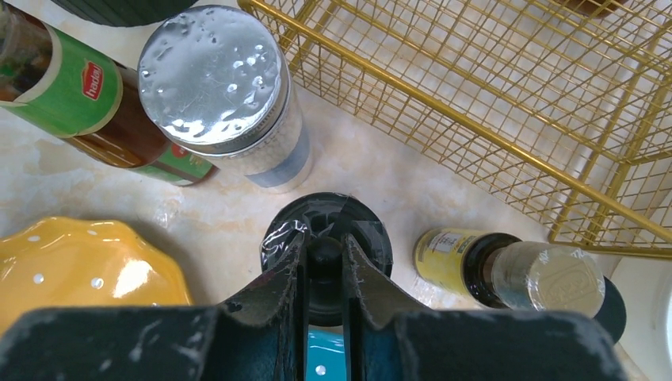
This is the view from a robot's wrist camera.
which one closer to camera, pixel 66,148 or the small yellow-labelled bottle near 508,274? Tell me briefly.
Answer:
The small yellow-labelled bottle near 508,274, it seems.
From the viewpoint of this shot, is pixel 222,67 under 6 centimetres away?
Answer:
no
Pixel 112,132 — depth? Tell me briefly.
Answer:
16 centimetres or so.
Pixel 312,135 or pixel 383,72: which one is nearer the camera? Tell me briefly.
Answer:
pixel 383,72
